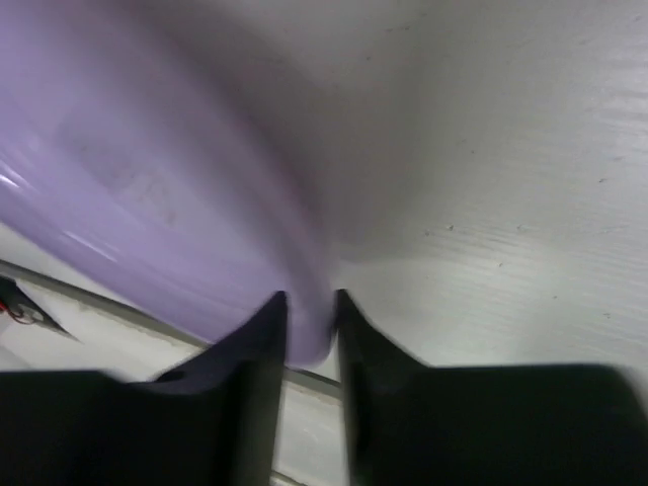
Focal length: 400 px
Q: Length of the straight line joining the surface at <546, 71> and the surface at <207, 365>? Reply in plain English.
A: My estimate is 91 millimetres.
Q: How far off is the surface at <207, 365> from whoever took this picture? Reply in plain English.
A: I'd estimate 80 millimetres.
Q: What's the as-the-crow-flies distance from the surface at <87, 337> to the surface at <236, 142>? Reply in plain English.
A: About 411 millimetres, straight-line.
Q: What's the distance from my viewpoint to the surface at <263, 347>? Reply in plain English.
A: 98 millimetres or so.
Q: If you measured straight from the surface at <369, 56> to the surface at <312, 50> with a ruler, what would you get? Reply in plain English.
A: Close to 15 millimetres.
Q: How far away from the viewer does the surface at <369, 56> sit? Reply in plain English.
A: Depth: 93 millimetres.
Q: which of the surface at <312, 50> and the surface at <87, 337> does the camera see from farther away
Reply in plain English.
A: It's the surface at <87, 337>.
